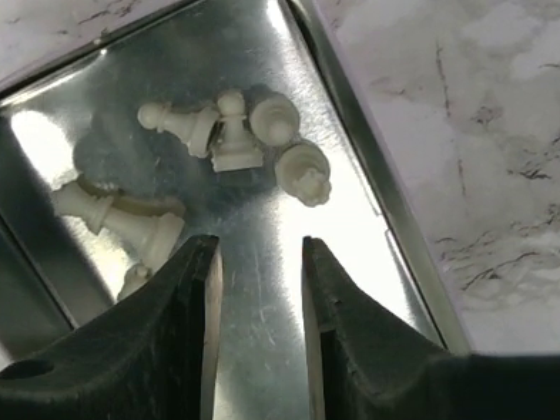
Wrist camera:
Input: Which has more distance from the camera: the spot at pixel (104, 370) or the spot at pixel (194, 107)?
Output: the spot at pixel (194, 107)
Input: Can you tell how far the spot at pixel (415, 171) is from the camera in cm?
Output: about 21.7 cm
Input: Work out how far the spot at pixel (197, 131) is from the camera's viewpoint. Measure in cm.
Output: about 19.4 cm
